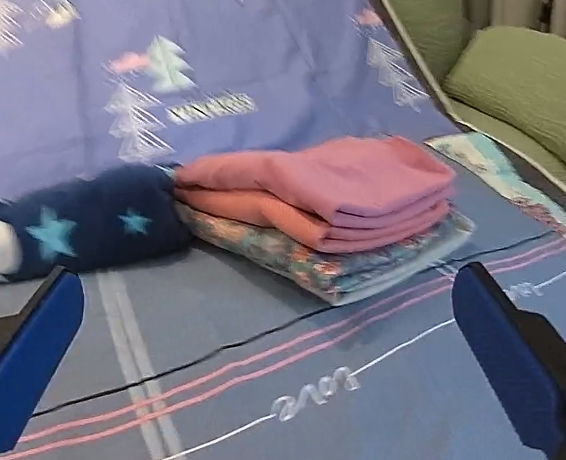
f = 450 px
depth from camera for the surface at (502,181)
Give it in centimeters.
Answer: 68.7
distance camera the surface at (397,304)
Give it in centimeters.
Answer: 39.4
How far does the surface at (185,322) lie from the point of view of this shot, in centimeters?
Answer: 38.0
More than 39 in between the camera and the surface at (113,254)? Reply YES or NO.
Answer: NO.
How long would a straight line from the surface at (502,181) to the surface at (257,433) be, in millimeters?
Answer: 594
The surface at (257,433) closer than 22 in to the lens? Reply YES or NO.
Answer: YES.
